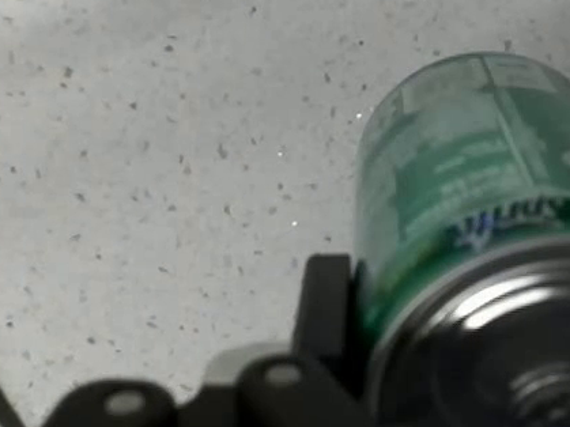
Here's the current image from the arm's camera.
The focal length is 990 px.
Input: What is the Euclidean distance between point (412, 29) and point (502, 297)? I need it in millimeters.
Output: Straight-line distance, point (412, 29) to point (502, 297): 181 millimetres.
Input: Answer this for the image: point (502, 297) closer to the camera than point (133, 67)? (Y/N)
Output: Y.
Input: What's the distance to point (146, 10) from the camera position? I need it in millimeters.
Output: The camera sees point (146, 10) at a depth of 295 millimetres.
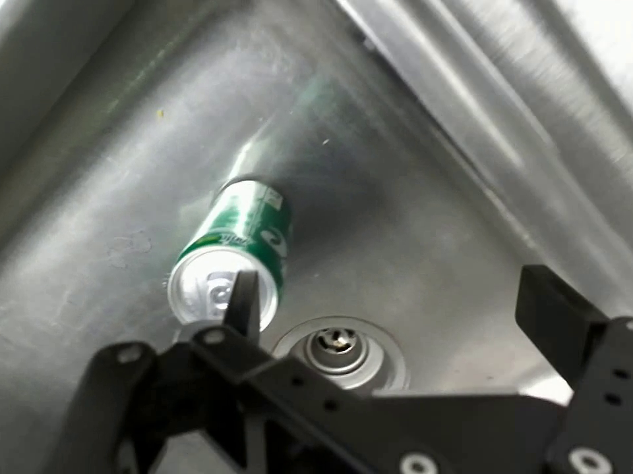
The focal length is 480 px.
Input: What is the Euclidean distance between point (318, 405) and point (347, 149)? I need it in millimeters.
Output: Straight-line distance, point (318, 405) to point (347, 149): 244 millimetres.
Input: Answer this for the image: point (347, 149) closer to the camera than point (296, 408)? (Y/N)
Output: N.
Input: What's the distance to point (165, 255) from the camera position? I need it in millimeters.
Output: The camera sees point (165, 255) at a depth of 343 millimetres.
